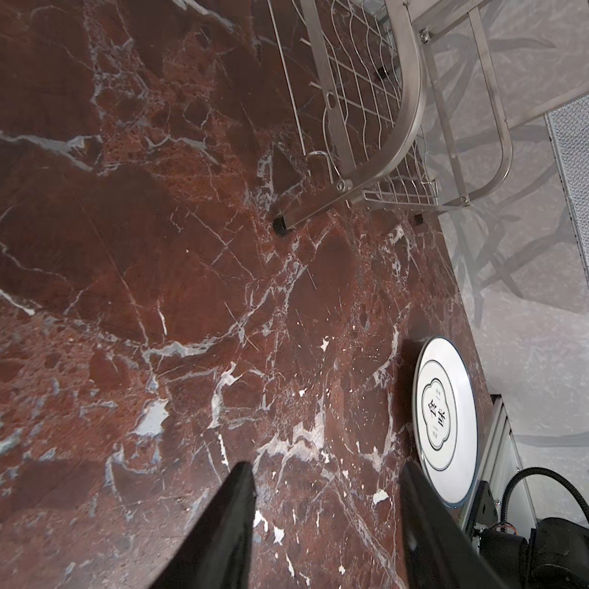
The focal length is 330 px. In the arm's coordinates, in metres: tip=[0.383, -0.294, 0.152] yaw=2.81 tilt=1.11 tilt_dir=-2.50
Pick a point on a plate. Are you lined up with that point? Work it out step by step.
Plate: pixel (443, 401)
Spot straight below the gripper: (135, 459)
Offset right in the image ≈ 0.403 m
Offset up in the image ≈ 0.048 m
Image right, in the arm's axes = (cos(yaw), sin(yaw)) = (cos(2.81), sin(2.81)) = (-0.946, 0.326)
Image up, in the arm's axes = (-sin(yaw), cos(yaw)) = (-0.326, -0.946)
Move = offset right × image right + offset up × image up = 0.403 × (-0.946, 0.326) + 0.048 × (-0.326, -0.946) = (-0.397, 0.086) m
Goal = tip + move = (0.383, -0.294) + (-0.397, 0.086) = (-0.014, -0.208) m
Length of the move = √((-0.397)² + 0.086²) = 0.406 m
Lined up (within 0.02 m)? 0.406 ≥ 0.02, so no
